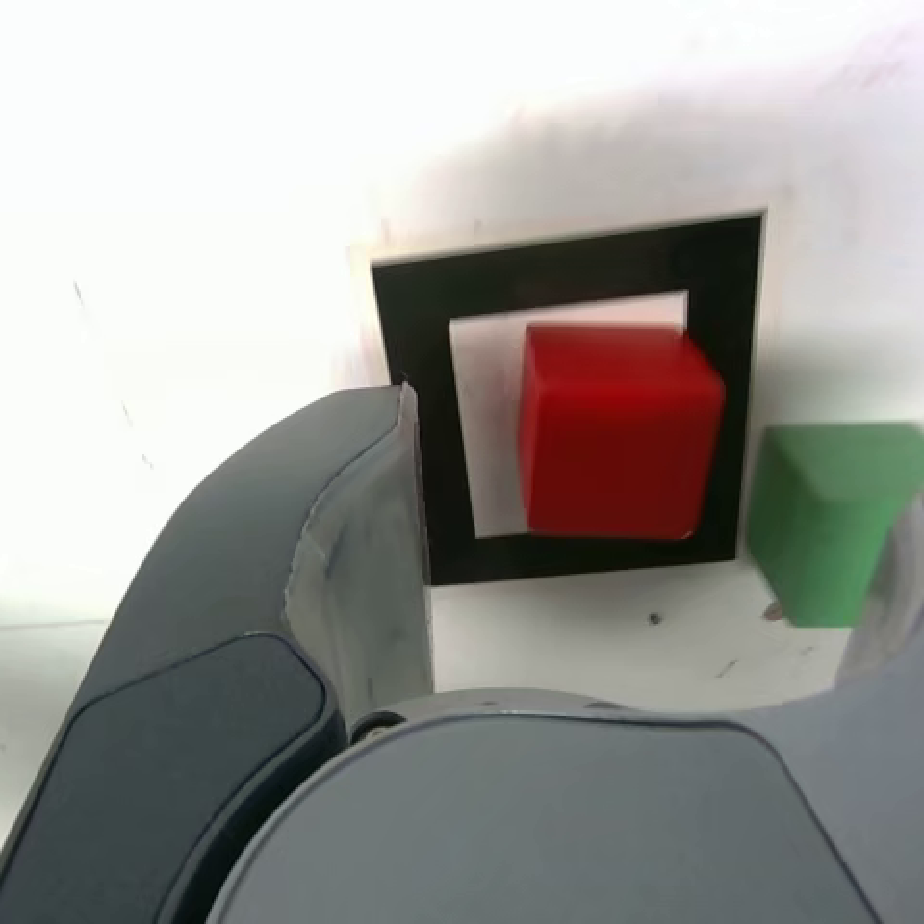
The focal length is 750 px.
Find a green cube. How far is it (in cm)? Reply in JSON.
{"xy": [836, 509], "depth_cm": 17.7}
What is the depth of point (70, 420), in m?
0.220
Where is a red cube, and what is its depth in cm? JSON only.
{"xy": [615, 430], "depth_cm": 16.9}
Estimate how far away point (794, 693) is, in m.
0.259
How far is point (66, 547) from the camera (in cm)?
24.4
